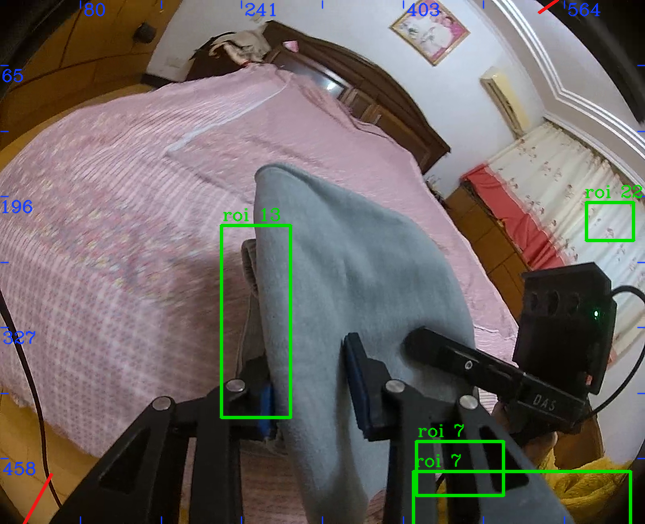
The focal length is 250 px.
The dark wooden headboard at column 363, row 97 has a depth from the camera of 170.6 centimetres.
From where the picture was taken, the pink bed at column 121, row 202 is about 17.4 centimetres away.
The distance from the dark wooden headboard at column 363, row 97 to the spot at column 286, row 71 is 74.2 centimetres.
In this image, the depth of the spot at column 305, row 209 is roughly 14.5 centimetres.
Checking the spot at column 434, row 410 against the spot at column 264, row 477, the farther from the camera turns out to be the spot at column 264, row 477.
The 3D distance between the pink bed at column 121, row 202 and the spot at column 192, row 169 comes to 10.1 centimetres.
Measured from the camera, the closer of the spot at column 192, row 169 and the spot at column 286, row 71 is the spot at column 192, row 169.
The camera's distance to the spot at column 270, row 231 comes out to 12.1 centimetres.
